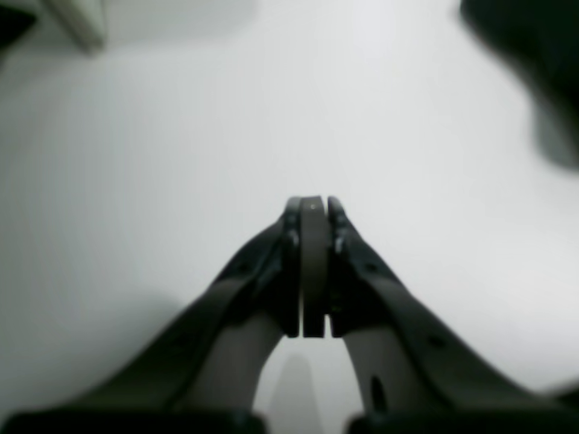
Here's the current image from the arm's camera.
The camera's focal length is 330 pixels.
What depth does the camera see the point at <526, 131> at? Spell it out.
twenty-four centimetres
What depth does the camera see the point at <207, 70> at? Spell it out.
thirty-three centimetres
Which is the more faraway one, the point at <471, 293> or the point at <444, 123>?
the point at <444, 123>
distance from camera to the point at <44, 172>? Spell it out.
thirty-two centimetres
